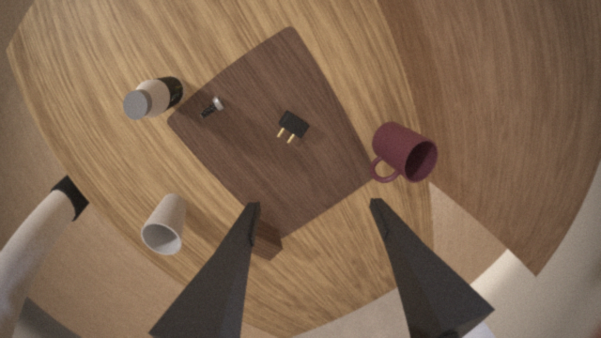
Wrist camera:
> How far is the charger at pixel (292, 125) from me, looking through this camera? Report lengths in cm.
approx. 32.5 cm
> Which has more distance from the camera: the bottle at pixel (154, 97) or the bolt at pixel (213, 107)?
the bolt
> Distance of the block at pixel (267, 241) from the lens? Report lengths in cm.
approx. 36.8 cm
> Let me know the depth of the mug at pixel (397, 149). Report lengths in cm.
approx. 32.1 cm
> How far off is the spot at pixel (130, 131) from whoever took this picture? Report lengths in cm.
approx. 28.8 cm
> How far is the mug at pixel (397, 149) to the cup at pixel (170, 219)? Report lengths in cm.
approx. 36.1 cm
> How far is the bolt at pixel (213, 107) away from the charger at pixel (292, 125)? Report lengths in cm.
approx. 11.8 cm
